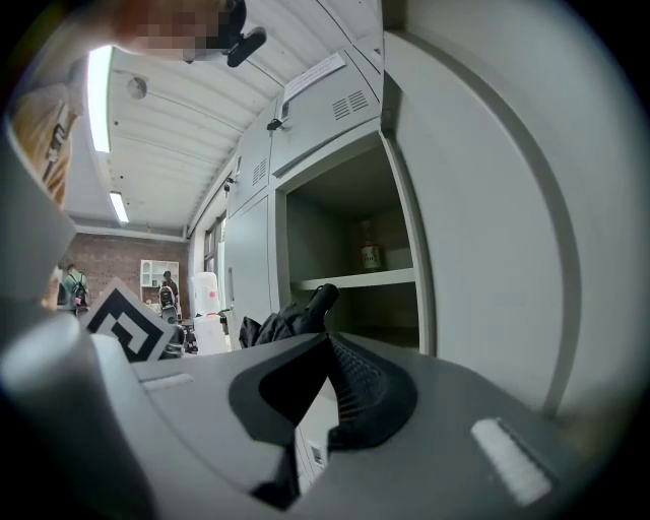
farther object (the point at x=214, y=250 | the point at x=368, y=228):
the point at x=214, y=250
viewer distance to the point at x=428, y=313:
14.0 centimeters
which farther the point at x=426, y=300 vs the small jar:
the small jar
